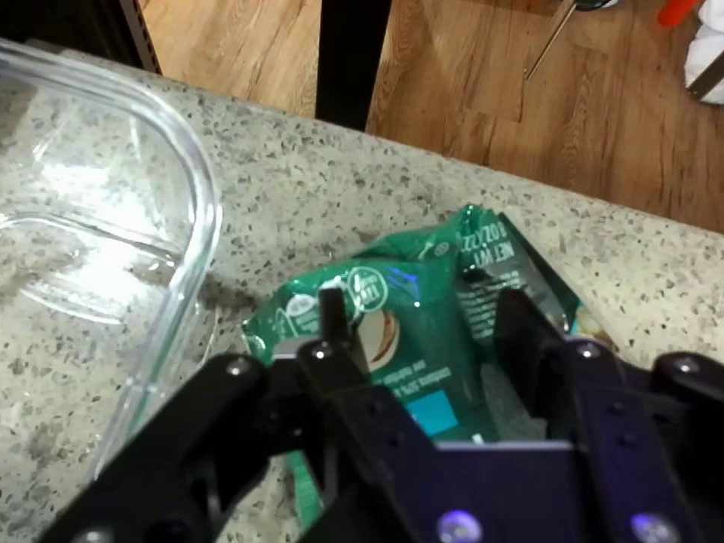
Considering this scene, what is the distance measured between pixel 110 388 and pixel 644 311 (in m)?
0.219

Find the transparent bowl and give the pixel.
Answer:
[202, 203]

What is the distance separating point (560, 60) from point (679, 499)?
1505mm

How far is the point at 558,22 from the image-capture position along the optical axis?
4.756 feet

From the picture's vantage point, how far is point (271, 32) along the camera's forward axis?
4.265ft

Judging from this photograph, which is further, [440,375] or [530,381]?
[440,375]

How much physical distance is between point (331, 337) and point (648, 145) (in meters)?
1.417

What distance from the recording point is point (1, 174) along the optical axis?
22.6 cm

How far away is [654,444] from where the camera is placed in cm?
9.2

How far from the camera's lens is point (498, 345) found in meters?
0.169

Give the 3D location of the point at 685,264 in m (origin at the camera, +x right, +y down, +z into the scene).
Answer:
(0.141, -0.003, 0.253)

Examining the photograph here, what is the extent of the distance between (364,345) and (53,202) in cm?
15.2

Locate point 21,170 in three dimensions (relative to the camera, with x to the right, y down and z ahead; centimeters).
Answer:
(-14.6, -4.4, 22.8)

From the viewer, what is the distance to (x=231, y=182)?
242 mm

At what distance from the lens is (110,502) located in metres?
0.080

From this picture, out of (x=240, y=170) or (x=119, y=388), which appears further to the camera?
(x=240, y=170)

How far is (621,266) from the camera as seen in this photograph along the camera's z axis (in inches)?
9.81

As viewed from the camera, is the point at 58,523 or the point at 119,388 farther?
the point at 119,388
